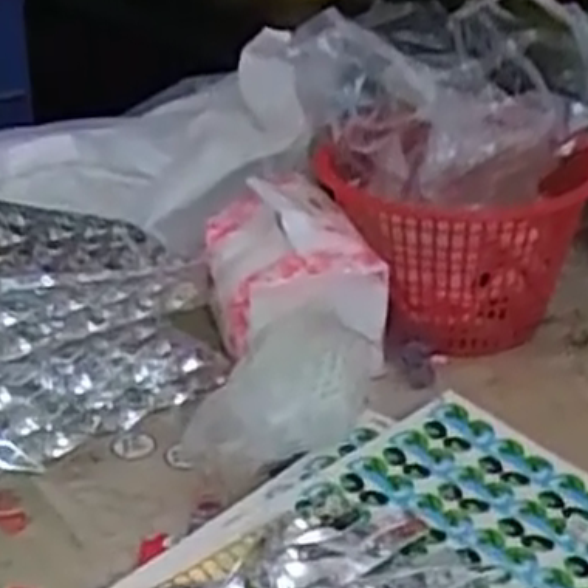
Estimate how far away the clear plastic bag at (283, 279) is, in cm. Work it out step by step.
Edge pixels: (300, 173), (267, 469)
True size ≈ 19.0 cm
Size in pixels = sqrt((300 - 267)^2 + (469 - 173)^2) = 298 px
Focal length ≈ 1070 px
Distance = focal length * true size / size in pixels = 1070 * 19.0 / 298 = 68.2 cm
